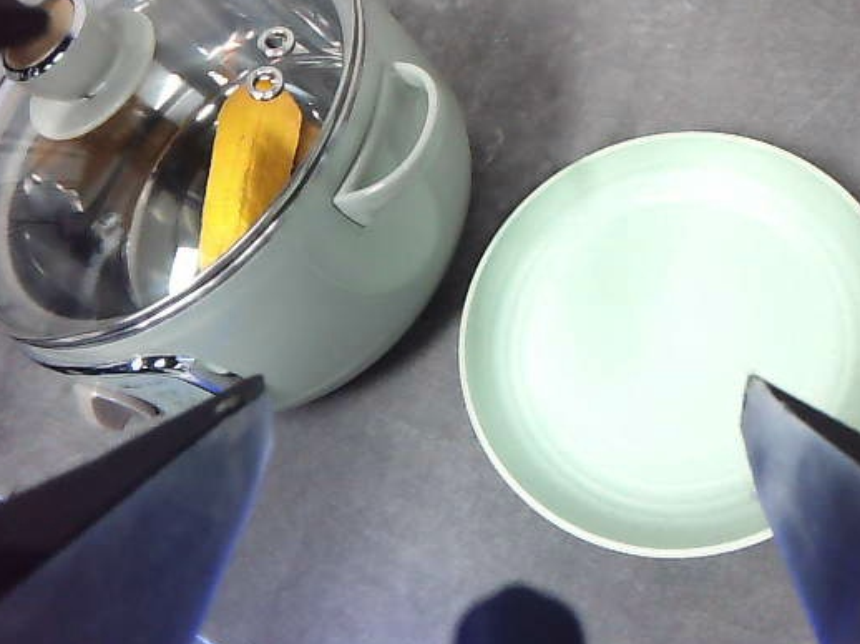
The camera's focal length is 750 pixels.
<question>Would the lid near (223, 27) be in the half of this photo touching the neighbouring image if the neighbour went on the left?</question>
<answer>yes</answer>
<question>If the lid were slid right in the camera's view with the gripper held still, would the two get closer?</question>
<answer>yes</answer>
